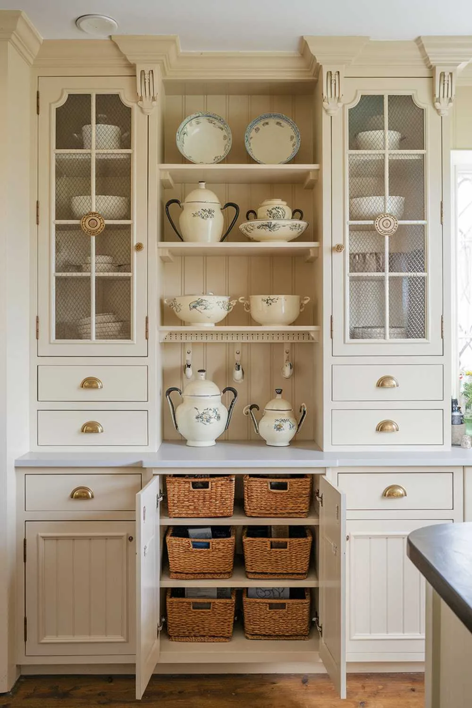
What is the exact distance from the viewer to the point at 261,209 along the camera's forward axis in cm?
247

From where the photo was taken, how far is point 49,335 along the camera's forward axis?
236cm

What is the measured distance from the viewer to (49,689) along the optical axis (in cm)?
221

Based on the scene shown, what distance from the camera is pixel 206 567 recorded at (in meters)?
2.23

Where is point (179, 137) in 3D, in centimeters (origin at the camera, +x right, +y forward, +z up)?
(-24, 246, 92)

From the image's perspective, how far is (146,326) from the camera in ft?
7.74

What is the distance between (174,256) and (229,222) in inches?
12.1

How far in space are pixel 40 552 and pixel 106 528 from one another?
271mm

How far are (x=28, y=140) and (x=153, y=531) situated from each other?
1.62 m

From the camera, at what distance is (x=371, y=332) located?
2371 millimetres

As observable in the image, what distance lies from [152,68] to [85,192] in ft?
1.85

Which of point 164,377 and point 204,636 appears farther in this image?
point 164,377

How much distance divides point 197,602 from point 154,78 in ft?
6.84

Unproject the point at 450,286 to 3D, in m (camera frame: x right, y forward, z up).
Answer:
(0.91, 2.43, 0.29)

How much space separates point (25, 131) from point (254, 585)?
1.99 m

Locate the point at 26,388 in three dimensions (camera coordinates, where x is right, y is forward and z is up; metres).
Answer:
(-0.85, 2.34, -0.14)

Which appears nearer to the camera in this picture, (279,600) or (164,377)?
(279,600)

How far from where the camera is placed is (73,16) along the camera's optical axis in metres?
2.12

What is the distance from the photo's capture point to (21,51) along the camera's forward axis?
7.32ft

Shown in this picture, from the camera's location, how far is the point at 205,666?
2301mm

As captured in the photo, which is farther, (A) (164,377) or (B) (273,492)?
(A) (164,377)
